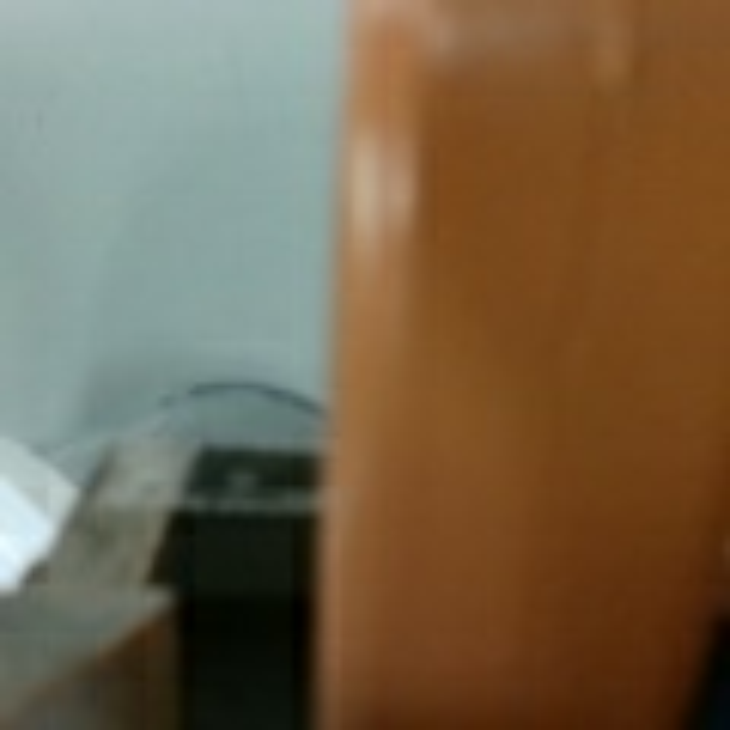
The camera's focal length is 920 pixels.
nearer the camera, the spot at (57,441) or the spot at (301,319): The spot at (301,319)
nearer the camera, the spot at (118,380) or the spot at (130,39): The spot at (130,39)
nearer the camera, the spot at (325,191) or the spot at (179,325): The spot at (325,191)
